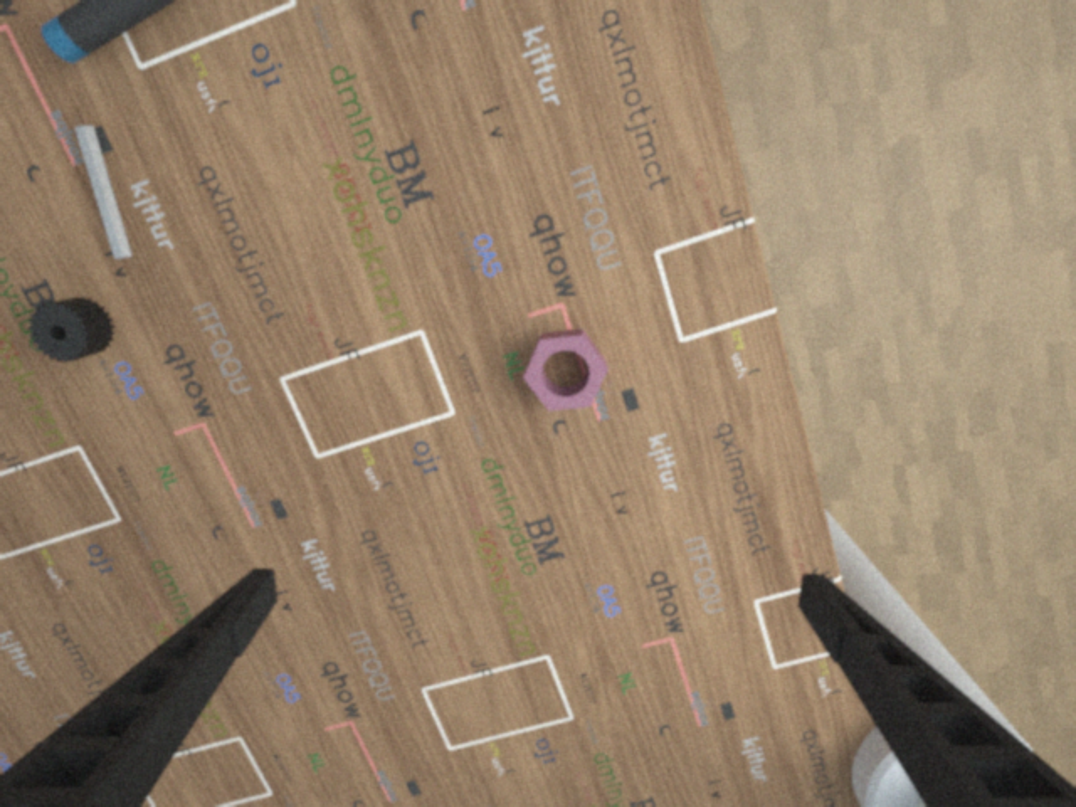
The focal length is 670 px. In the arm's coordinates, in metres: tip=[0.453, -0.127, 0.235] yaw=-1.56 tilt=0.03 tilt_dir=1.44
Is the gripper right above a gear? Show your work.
Gear: pixel (71, 328)
Where the gripper would land: (552, 379)
Error right in the picture ~ -0.210 m
Error up in the picture ~ 0.023 m
Picture right, in the arm's axes = (cos(yaw), sin(yaw)) = (cos(-1.56), sin(-1.56)) = (0.011, -1.000)
Picture up, in the arm's axes = (-sin(yaw), cos(yaw)) = (1.000, 0.011)
Move = error right * picture right + error up * picture up = -0.210 * (0.011, -1.000) + 0.023 * (1.000, 0.011) = (0.021, 0.210) m
Target = tip + move = (0.453, -0.127) + (0.021, 0.210) = (0.474, 0.083) m
Distance to move = sqrt(0.021**2 + 0.210**2) = 0.211 m
Lined up (within 0.02 m)? 0.211 >= 0.02, so no
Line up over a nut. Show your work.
Nut: pixel (574, 392)
Where the gripper would land: (552, 379)
Error right in the picture ~ 0.010 m
Error up in the picture ~ -0.003 m
Picture right, in the arm's axes = (cos(yaw), sin(yaw)) = (cos(-1.56), sin(-1.56)) = (0.011, -1.000)
Picture up, in the arm's axes = (-sin(yaw), cos(yaw)) = (1.000, 0.011)
Move = error right * picture right + error up * picture up = 0.010 * (0.011, -1.000) + (-0.003) * (1.000, 0.011) = (-0.003, -0.010) m
Target = tip + move = (0.453, -0.127) + (-0.003, -0.010) = (0.450, -0.137) m
Distance to move = sqrt((-0.003)**2 + (-0.010)**2) = 0.010 m
Lined up to begin with (within 0.02 m)? 0.010 < 0.02, so yes
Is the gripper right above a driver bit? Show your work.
Driver bit: pixel (103, 190)
Where the gripper would land: (552, 379)
Error right in the picture ~ -0.193 m
Error up in the picture ~ 0.081 m
Picture right, in the arm's axes = (cos(yaw), sin(yaw)) = (cos(-1.56), sin(-1.56)) = (0.011, -1.000)
Picture up, in the arm's axes = (-sin(yaw), cos(yaw)) = (1.000, 0.011)
Move = error right * picture right + error up * picture up = -0.193 * (0.011, -1.000) + 0.081 * (1.000, 0.011) = (0.079, 0.194) m
Target = tip + move = (0.453, -0.127) + (0.079, 0.194) = (0.532, 0.067) m
Distance to move = sqrt(0.079**2 + 0.194**2) = 0.209 m
Lined up (within 0.02 m)? 0.209 >= 0.02, so no
